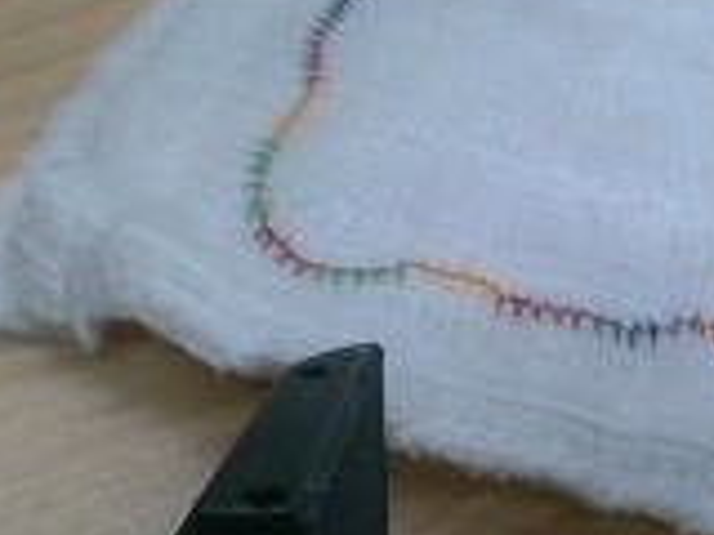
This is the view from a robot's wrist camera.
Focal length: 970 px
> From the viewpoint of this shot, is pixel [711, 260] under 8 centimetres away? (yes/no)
no
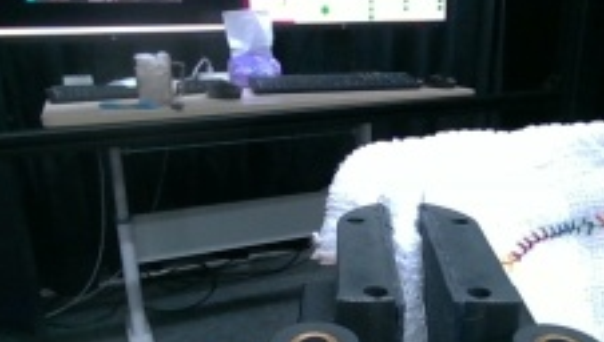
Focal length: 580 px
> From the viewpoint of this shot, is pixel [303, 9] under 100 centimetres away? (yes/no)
no
